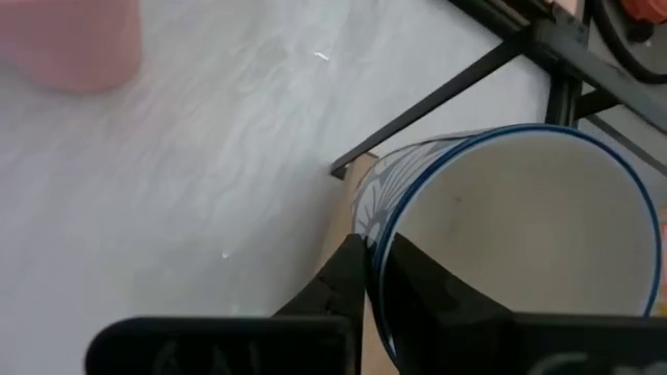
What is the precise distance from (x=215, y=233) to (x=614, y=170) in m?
0.212

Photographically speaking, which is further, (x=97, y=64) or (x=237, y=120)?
(x=237, y=120)

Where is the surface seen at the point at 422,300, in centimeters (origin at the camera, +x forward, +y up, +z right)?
(6.4, -2.1, 1.6)

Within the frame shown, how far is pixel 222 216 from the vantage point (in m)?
0.232

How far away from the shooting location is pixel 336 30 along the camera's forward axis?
295 millimetres

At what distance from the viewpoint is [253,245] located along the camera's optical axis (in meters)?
0.236

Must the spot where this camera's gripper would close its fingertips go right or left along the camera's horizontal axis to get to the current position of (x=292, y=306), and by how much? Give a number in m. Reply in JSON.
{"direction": "left", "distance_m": 0.019}

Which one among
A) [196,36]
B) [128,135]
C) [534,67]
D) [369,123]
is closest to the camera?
[128,135]

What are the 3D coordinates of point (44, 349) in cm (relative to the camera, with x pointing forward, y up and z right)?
(18.4, -8.8, -16.1)

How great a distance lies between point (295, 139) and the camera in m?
0.262

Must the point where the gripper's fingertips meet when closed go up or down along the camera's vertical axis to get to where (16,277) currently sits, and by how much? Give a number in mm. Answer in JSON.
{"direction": "down", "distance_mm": 30}

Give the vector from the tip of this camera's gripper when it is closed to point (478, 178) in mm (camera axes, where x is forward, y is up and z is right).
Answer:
(16, 23, 43)

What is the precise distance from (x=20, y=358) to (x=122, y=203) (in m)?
0.094

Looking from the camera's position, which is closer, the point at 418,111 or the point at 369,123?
the point at 418,111

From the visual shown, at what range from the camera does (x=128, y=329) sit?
3.5cm

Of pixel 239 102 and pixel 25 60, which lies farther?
pixel 239 102

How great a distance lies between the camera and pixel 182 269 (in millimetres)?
216

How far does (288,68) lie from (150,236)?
0.529ft

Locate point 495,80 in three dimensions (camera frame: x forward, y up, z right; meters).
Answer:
(0.361, 0.118, 0.172)

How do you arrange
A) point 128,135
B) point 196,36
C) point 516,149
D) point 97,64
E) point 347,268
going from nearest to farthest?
point 347,268
point 516,149
point 97,64
point 128,135
point 196,36

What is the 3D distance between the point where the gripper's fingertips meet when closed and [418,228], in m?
0.039

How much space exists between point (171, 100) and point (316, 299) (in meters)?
0.218

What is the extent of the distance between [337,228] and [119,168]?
0.473ft

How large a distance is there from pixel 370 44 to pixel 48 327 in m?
0.308

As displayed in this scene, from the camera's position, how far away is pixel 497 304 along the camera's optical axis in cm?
6.2

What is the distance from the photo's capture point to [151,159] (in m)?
0.221

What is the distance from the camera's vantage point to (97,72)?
0.182 meters
